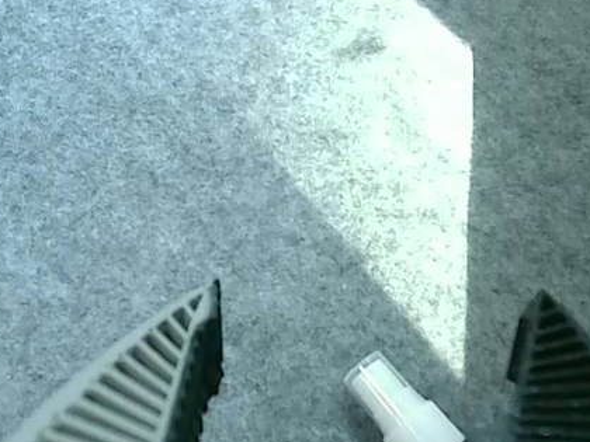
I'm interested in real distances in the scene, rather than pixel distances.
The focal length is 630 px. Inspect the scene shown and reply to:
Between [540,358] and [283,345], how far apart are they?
0.396 ft

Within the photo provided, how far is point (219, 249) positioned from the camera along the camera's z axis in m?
0.224

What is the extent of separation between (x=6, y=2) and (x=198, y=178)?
0.372 feet

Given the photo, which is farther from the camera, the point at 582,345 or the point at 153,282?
the point at 153,282

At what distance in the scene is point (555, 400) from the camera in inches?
3.58

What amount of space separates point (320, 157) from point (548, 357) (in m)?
0.151

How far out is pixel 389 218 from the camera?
0.235 meters

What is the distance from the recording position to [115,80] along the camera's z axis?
0.248 metres

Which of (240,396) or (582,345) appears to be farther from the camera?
(240,396)

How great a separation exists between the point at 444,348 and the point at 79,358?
121mm

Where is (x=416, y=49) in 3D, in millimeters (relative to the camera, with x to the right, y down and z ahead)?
(51, -72, 267)

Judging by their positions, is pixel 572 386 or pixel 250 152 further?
pixel 250 152

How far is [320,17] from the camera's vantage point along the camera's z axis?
26.9 cm

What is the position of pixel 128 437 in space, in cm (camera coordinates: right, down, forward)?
(-2.3, 3.0, 8.8)

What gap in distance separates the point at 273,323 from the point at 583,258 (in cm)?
11.7

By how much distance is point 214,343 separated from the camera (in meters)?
0.119

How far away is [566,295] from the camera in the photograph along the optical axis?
0.749 ft

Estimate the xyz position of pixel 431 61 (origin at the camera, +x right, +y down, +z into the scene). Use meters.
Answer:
(0.057, -0.067, 0.265)

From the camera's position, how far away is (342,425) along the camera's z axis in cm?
20.4

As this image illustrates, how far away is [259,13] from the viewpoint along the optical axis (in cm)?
26.7

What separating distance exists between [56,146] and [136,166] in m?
0.031
